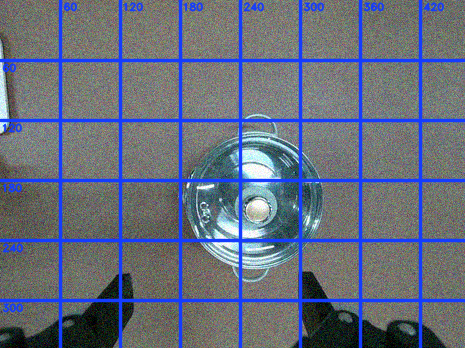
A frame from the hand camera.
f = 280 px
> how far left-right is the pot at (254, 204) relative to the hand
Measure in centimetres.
right: 4.6 centimetres
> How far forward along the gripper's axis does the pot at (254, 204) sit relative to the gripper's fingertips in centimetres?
about 28.3 centimetres
